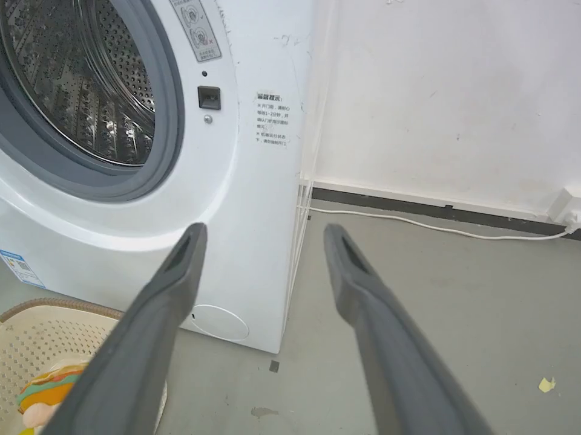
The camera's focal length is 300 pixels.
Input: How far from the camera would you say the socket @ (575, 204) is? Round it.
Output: 0.80 metres
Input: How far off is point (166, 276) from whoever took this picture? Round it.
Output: 0.08 metres
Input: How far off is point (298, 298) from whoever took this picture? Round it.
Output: 0.69 metres
